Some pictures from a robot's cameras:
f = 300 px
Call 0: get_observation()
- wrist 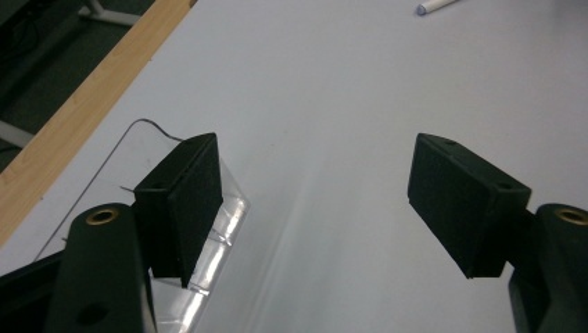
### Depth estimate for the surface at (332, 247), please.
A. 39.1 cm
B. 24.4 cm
B

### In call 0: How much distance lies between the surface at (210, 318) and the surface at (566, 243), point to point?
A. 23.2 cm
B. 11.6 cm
A

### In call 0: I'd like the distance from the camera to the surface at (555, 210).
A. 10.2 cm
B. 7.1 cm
B

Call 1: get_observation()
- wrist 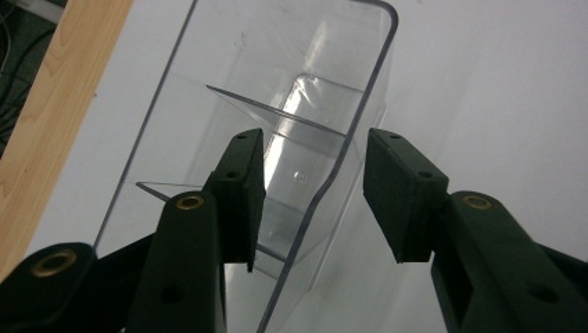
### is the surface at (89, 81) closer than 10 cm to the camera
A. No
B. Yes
A

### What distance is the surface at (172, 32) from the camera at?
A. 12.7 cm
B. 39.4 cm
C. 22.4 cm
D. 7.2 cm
C

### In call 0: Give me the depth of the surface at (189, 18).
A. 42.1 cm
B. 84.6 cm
A

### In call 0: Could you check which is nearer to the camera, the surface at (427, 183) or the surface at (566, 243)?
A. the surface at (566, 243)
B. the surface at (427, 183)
A

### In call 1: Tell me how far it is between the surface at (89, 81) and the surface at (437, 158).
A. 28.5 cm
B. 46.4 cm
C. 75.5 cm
A

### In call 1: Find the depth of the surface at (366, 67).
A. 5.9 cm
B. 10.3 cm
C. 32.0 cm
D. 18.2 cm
D

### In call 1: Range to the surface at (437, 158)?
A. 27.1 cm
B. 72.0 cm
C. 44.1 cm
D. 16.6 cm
D

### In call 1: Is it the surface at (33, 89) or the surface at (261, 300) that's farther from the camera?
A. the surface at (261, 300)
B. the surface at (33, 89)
B

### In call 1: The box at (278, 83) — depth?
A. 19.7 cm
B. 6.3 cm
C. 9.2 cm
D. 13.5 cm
A

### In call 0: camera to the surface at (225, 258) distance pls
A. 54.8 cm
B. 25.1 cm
B

